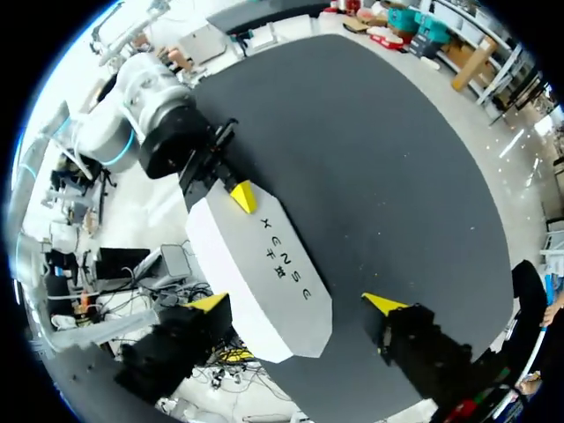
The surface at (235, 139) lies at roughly 15 inches from the camera.
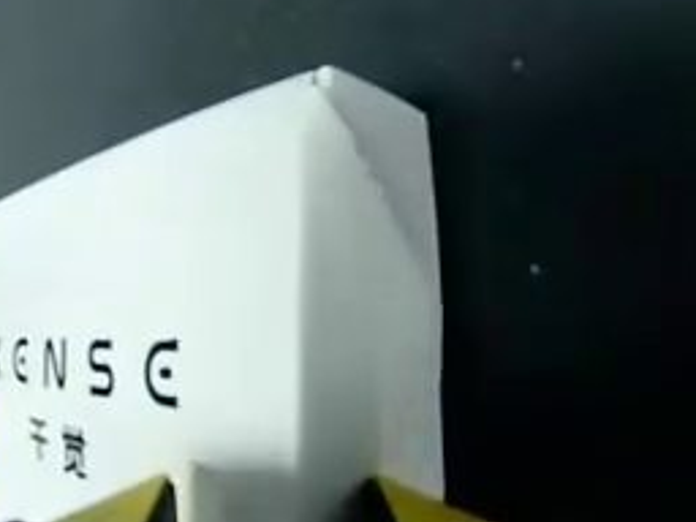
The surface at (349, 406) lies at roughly 4 inches from the camera.
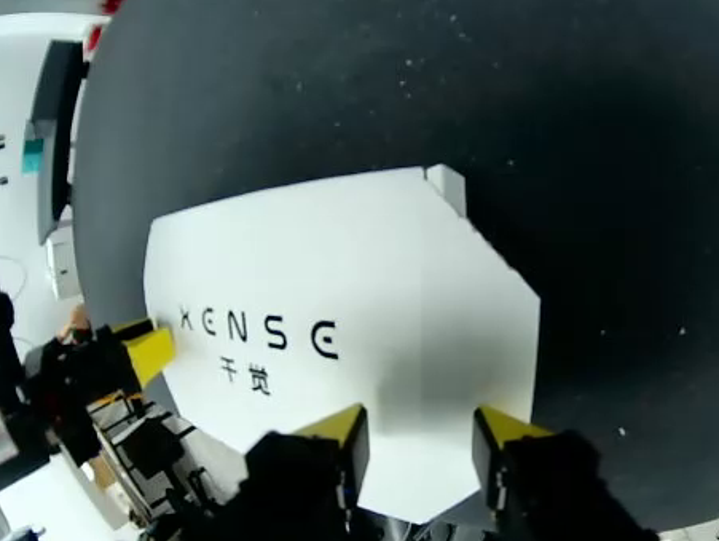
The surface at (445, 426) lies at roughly 4 inches from the camera.
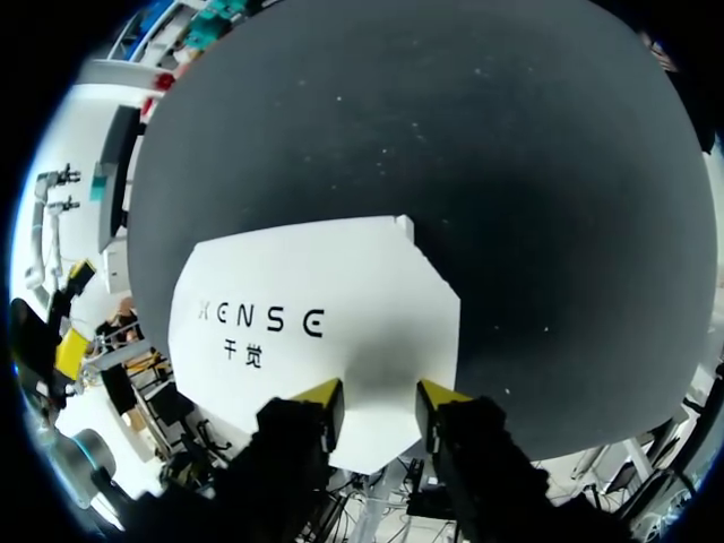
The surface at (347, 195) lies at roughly 7 inches from the camera.
